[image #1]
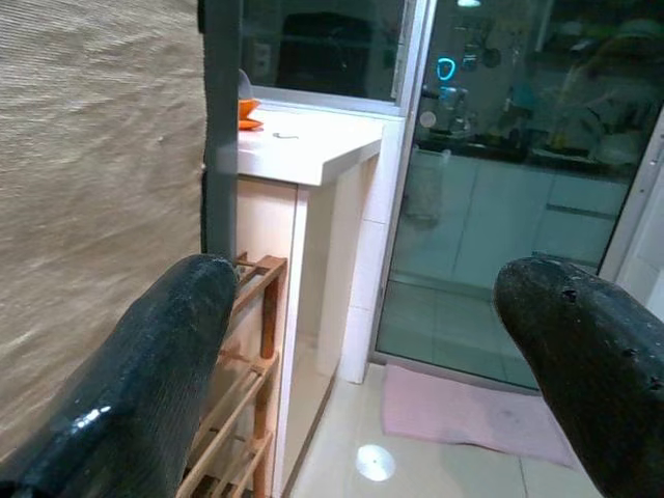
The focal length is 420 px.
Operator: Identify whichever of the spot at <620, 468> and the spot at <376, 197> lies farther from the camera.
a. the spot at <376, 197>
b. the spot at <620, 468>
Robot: a
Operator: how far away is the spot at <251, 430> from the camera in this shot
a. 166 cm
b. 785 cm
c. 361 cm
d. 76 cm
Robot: d
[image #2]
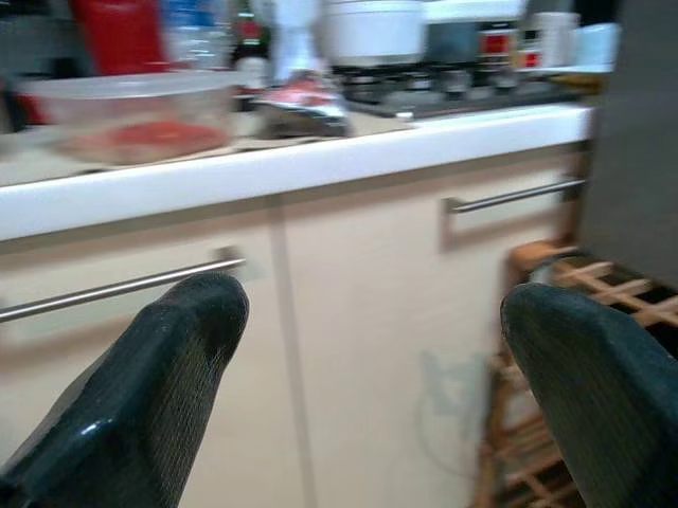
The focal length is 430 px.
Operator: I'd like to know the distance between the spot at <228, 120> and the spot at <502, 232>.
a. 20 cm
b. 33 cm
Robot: b
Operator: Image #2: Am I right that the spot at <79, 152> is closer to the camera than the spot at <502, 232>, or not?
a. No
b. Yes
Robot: b
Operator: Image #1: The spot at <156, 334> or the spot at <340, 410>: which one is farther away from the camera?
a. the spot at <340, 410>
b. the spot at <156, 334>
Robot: a
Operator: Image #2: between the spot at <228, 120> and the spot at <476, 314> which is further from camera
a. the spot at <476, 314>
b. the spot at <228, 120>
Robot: a
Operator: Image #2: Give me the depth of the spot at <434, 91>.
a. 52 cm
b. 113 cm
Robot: a
